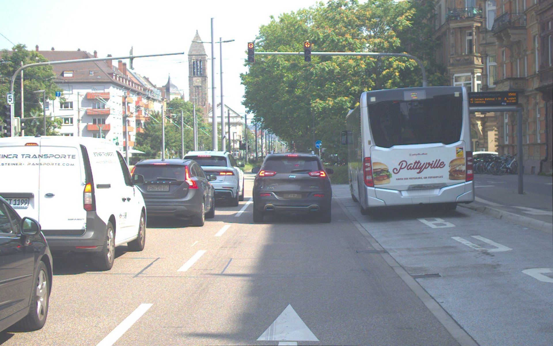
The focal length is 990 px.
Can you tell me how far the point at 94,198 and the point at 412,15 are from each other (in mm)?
68471

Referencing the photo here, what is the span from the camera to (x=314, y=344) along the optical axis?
26.9 ft

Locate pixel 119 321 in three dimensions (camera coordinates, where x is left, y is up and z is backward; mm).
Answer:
(1442, -1408, -9205)

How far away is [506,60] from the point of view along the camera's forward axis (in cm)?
6229

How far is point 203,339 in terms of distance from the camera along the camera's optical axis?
27.2 feet

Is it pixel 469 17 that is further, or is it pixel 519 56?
pixel 469 17

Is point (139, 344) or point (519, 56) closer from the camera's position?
point (139, 344)

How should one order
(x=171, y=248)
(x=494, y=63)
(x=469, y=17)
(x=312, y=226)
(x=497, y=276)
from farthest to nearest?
(x=469, y=17)
(x=494, y=63)
(x=312, y=226)
(x=171, y=248)
(x=497, y=276)

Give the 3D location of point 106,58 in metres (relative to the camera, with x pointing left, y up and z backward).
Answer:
(6.77, 4.41, -39.63)

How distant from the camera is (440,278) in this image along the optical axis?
12482mm

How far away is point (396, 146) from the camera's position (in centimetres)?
2235

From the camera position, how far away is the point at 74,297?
10.9 meters

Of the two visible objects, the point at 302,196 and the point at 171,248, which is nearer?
the point at 171,248

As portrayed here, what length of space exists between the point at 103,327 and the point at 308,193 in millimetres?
13599

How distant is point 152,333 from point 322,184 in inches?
550

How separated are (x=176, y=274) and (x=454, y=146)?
11.1 meters

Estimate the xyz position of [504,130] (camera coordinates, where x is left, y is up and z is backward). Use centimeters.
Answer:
(-1775, 301, -7630)

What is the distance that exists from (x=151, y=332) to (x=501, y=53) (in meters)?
57.5

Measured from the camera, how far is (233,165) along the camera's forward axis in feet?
95.1

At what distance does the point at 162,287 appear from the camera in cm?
1165

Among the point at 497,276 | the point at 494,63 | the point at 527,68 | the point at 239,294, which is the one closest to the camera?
the point at 239,294

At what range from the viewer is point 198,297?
1081cm

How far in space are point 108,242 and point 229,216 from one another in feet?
40.9
